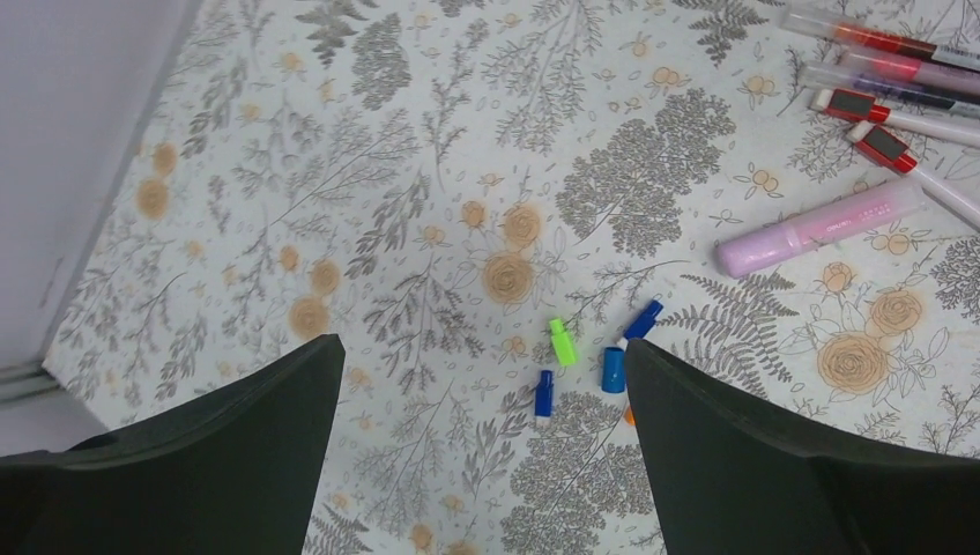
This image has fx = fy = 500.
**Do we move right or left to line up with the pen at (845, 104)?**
Right.

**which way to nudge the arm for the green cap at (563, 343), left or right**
Right.

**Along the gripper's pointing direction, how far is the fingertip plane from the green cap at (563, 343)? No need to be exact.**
About 12cm.

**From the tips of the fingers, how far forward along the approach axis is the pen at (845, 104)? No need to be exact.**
About 20cm.

